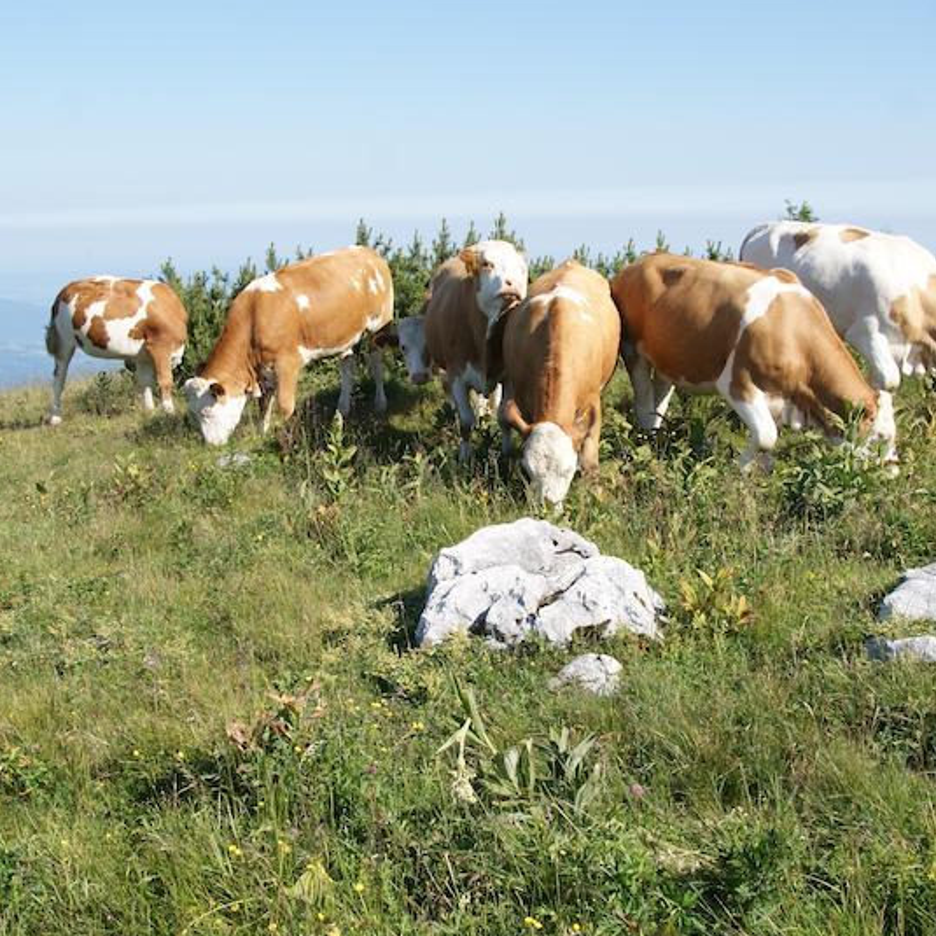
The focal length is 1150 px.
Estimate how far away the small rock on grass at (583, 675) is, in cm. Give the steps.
Endpoints: (559, 670), (621, 685)
Real size ≈ 31.5 cm
Size in pixels = √((621 − 559)² + (685 − 670)²) = 64 px
Depth = focal length × real size ÷ size in pixels = 1150 × 31.5 ÷ 64 = 566.0 cm
